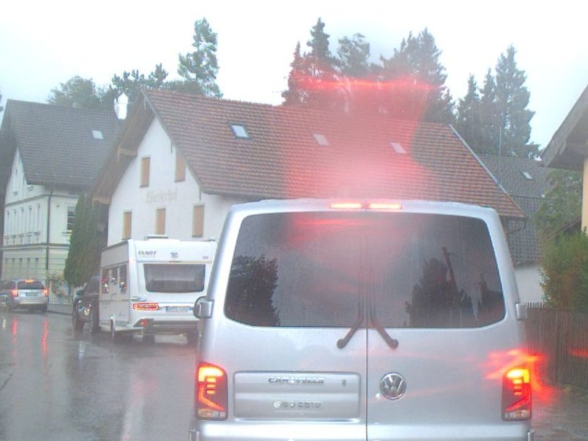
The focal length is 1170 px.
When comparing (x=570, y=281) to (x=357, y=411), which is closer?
(x=357, y=411)

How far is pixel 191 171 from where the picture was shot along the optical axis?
4659cm

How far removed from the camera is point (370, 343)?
5.93 metres

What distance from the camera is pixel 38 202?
7215 centimetres

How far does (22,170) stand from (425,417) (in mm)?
73841

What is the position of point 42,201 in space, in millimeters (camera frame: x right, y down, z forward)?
(-15037, -1067, 71136)

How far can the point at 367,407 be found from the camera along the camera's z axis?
19.2 ft

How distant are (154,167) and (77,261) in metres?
11.8

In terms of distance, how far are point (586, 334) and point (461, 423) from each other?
10.5 meters

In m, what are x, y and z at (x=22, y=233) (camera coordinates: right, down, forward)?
(-17.58, 0.85, 76.92)

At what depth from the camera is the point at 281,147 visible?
50.8 m

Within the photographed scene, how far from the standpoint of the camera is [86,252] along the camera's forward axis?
60840 mm

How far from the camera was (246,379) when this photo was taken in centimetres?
591

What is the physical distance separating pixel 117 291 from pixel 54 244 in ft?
133

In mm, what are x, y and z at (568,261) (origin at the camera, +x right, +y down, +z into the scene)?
(3986, 567, 16851)

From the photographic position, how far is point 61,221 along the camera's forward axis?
70663 millimetres

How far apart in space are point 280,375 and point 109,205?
170 feet

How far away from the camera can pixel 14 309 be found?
174ft

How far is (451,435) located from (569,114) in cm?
1724
